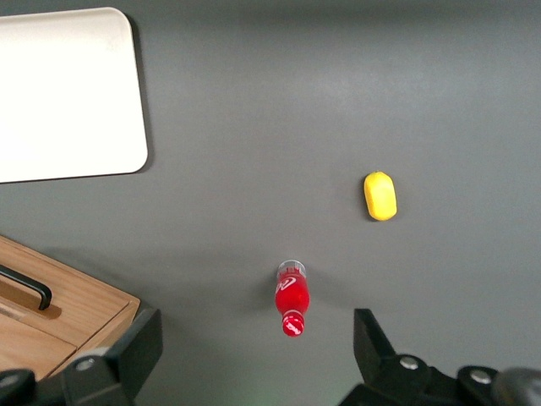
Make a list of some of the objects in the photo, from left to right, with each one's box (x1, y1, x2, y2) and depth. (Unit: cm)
1. white tray: [0, 8, 148, 183]; 55.5 cm
2. wooden drawer cabinet: [0, 237, 139, 379]; 50.8 cm
3. red bottle: [275, 260, 309, 337]; 46.1 cm
4. yellow object: [364, 172, 397, 221]; 53.2 cm

